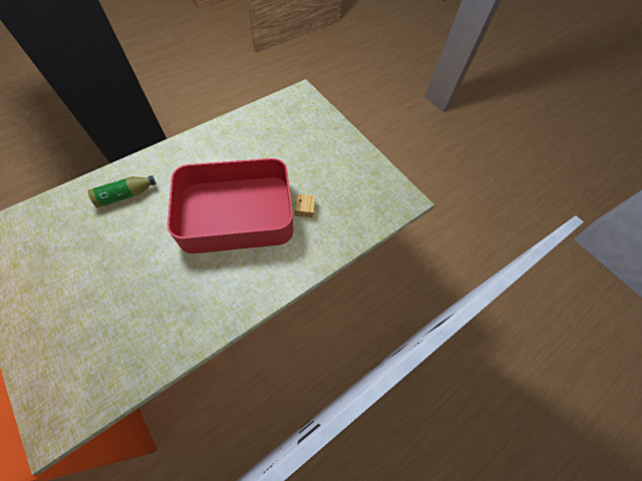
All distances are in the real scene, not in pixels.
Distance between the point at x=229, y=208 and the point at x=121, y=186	32.1 centimeters
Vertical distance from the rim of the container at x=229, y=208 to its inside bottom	9.0 centimeters
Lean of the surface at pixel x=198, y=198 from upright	90 degrees
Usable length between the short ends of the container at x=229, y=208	33.0 centimeters
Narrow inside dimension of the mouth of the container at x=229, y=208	24.4 centimeters
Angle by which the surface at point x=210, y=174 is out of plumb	0 degrees
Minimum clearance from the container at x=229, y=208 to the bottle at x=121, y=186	7.7 centimeters
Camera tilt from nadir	28 degrees
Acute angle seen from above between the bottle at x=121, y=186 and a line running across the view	26 degrees
